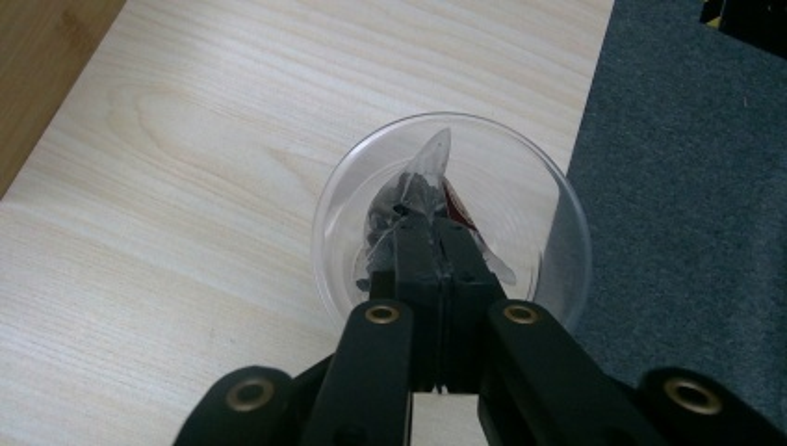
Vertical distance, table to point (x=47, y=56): 1.9 cm
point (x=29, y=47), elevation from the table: 2.8 cm
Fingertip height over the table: 8.2 cm
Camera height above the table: 19.2 cm
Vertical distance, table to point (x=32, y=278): 0.0 cm
